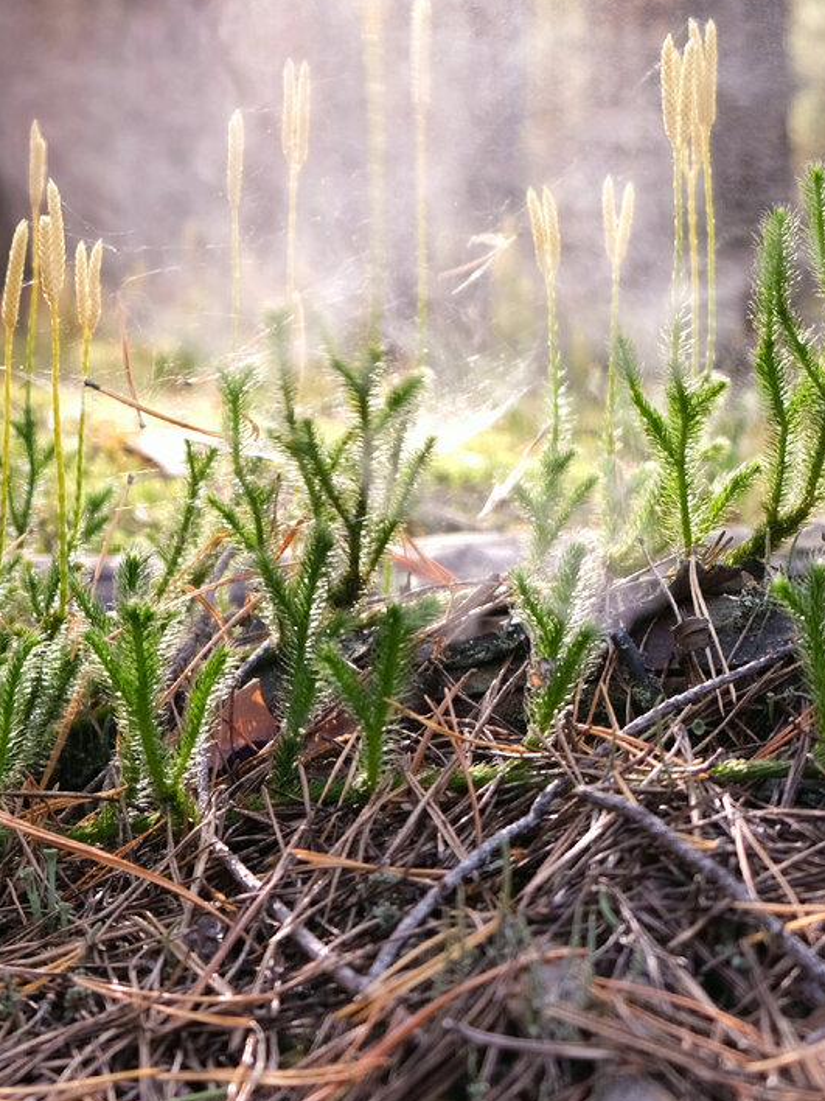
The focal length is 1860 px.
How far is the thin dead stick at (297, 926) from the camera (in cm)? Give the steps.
Opposite edges: (211, 846), (366, 990)
Physical size ≈ 5.8 cm
Size in the image = sqrt((366 - 211)^2 + (990 - 846)^2) = 212 px
Depth = focal length * physical size / size in the image = 1860 * 5.8 / 212 = 50.9 cm
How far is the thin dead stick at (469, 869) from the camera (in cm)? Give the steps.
Opposite edges: (369, 967), (564, 778)
Physical size ≈ 7.4 cm
Size in the image = sqrt((564 - 369)^2 + (967 - 778)^2) = 272 px
Depth = focal length * physical size / size in the image = 1860 * 7.4 / 272 = 50.6 cm
